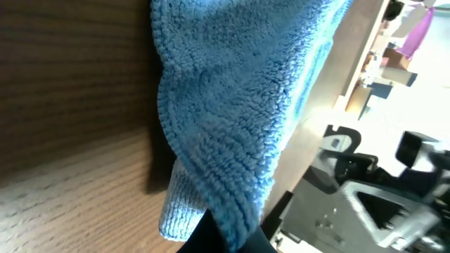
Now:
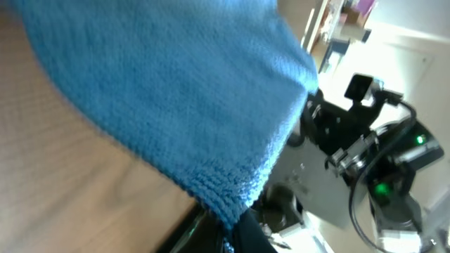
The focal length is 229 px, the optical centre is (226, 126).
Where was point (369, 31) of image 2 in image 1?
[414, 75]
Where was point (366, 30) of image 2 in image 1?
[411, 74]
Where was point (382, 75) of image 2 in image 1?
[428, 118]
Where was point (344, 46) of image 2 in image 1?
[386, 90]
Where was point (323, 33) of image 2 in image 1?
[363, 79]
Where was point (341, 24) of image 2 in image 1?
[382, 67]
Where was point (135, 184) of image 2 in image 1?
out of view
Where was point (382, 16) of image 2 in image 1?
[426, 57]
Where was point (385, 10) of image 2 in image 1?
[430, 52]
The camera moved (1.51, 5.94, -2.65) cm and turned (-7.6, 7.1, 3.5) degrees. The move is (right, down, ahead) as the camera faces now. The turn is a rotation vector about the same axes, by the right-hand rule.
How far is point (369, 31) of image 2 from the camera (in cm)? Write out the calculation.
Same point in image 1: (414, 75)
Lens distortion: small
Without the rotation = (414, 75) rotated by (7.6, -7.1, -3.5) degrees = (373, 38)
Disparity in y = 38 - 31 = 7 px, too small to triangulate
Depth by eye ≈ 145.9 cm
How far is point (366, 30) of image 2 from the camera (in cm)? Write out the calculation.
Same point in image 1: (411, 74)
Lens distortion: small
Without the rotation = (411, 74) rotated by (7.6, -7.1, -3.5) degrees = (370, 37)
Disparity in y = 37 - 30 = 7 px, too small to triangulate
Depth by eye ≈ 146.4 cm
